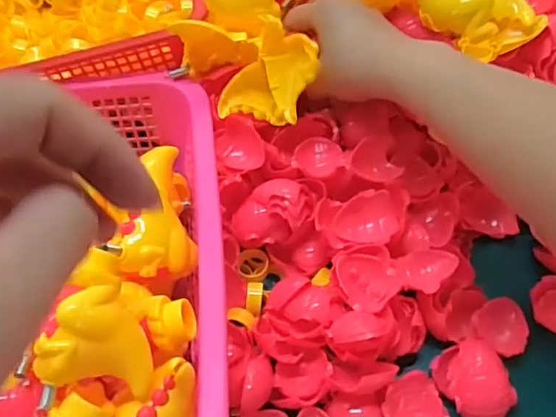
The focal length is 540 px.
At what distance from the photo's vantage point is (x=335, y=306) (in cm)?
37.5

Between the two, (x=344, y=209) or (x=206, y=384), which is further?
(x=344, y=209)

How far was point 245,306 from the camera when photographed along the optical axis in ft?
1.27

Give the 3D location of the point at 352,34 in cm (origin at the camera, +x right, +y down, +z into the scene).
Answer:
(5.4, -12.7, 39.5)

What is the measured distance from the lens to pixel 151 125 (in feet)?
1.54

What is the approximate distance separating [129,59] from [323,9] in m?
0.17

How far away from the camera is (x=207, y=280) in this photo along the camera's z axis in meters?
0.33

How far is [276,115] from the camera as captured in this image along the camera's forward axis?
42.4 cm

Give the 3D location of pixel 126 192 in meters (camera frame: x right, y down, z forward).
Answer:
(-0.043, -0.005, 0.153)

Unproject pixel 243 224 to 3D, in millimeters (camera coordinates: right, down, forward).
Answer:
(-26, 12, 407)

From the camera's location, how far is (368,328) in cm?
33.7

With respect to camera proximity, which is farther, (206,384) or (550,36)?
(550,36)

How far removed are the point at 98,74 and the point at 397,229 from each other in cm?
27.9

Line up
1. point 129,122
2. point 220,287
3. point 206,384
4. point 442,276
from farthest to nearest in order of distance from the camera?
point 129,122 > point 442,276 > point 220,287 > point 206,384

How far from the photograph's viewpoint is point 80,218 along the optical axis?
5.34 inches

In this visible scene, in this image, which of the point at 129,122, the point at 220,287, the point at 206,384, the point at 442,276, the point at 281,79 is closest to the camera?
the point at 206,384

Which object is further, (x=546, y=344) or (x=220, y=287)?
(x=546, y=344)

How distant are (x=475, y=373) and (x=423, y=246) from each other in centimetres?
9.2

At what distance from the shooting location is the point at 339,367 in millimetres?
366

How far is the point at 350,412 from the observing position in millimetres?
352

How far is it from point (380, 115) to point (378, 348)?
18.1 centimetres

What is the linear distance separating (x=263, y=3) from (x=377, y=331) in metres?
0.27

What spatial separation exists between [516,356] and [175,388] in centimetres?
24.1
